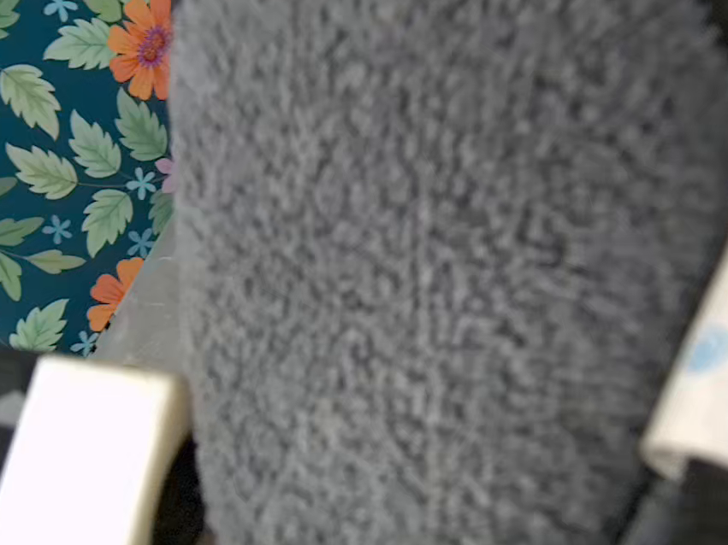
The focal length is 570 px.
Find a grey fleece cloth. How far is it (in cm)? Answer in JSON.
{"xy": [470, 138], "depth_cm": 4.9}
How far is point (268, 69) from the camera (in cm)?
5.4
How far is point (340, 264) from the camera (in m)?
0.05
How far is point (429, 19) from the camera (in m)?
0.05
